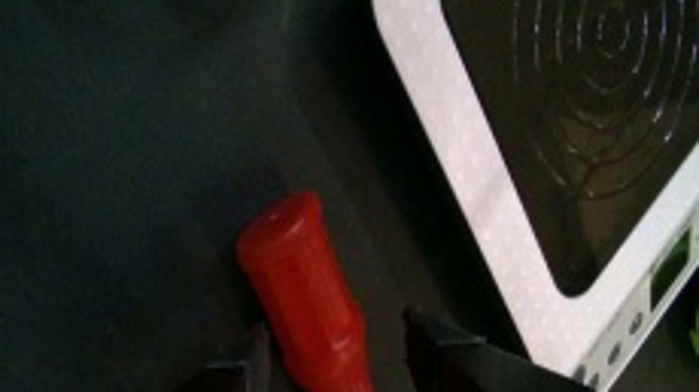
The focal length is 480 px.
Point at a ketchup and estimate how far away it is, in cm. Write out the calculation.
Position in the image: (320, 326)
Edge pixels: (281, 347), (363, 315)
Apparent size = sqrt((363 - 281)^2 + (347 - 315)^2) = 88 px
True size: about 2.6 cm
Depth = focal length * true size / apparent size = 480 * 2.6 / 88 = 14.2 cm
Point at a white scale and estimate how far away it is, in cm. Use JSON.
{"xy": [563, 89], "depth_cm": 15.6}
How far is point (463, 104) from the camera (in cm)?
14.3
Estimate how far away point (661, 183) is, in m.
0.178
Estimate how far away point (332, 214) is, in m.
0.159
